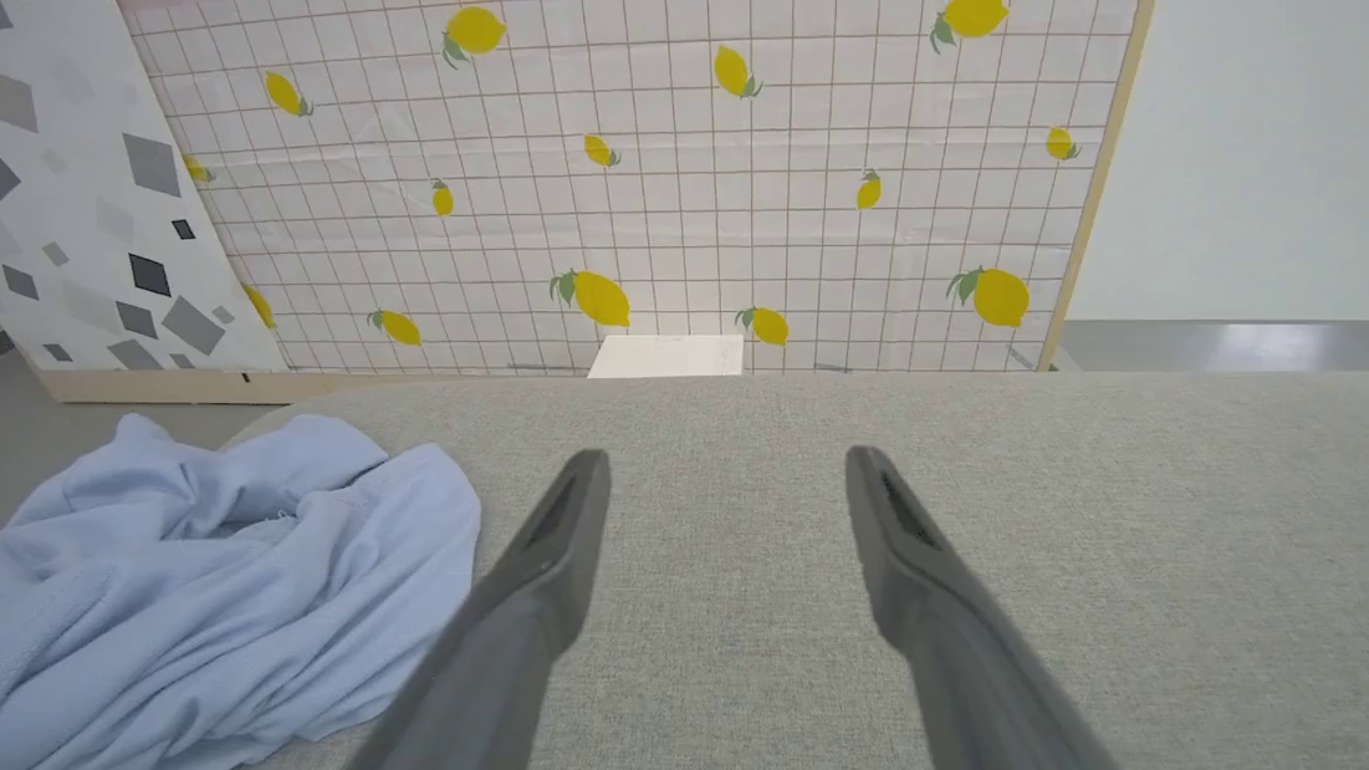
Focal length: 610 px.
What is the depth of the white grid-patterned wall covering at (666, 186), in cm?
86.1
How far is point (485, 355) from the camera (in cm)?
102.0
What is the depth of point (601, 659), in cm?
24.4
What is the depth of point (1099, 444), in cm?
34.1
